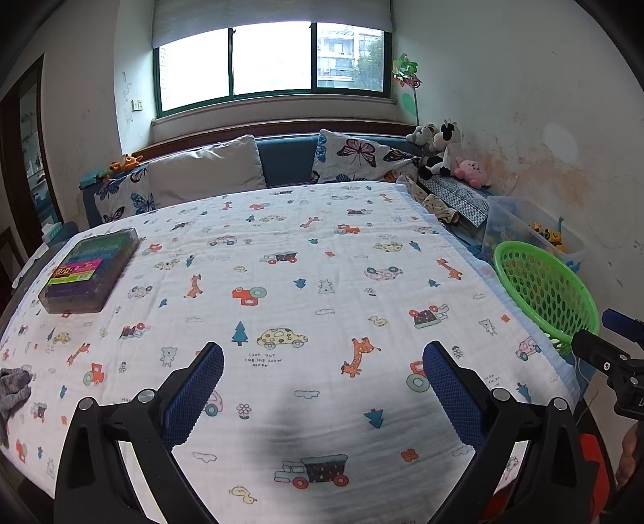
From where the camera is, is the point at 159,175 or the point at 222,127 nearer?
the point at 159,175

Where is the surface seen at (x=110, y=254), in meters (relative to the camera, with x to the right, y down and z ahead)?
(-0.376, -0.035, 0.322)

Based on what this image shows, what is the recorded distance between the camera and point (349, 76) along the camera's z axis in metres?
1.63

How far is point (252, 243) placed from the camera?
15.72 inches

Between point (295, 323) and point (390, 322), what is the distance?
10.5 centimetres

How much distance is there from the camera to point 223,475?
0.448ft

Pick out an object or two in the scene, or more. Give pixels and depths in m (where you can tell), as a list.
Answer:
- grey rag [12, 387]
- cushioned bench [282, 165]: 1.214 m
- cartoon-print cloth [302, 282]: 0.320 m

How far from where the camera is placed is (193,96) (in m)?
1.47

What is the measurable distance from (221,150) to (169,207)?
0.65 meters

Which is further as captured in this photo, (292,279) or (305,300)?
(292,279)

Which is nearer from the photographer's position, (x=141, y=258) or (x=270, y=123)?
(x=141, y=258)

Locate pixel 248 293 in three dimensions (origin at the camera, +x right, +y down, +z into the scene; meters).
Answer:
(-0.092, 0.024, 0.305)

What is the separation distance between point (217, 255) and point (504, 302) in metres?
0.44

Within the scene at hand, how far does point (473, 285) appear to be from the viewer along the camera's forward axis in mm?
312

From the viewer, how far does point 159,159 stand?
38.42 inches

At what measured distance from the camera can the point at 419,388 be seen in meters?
0.20

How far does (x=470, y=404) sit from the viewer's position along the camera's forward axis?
0.209 feet

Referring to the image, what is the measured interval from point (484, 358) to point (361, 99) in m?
2.12
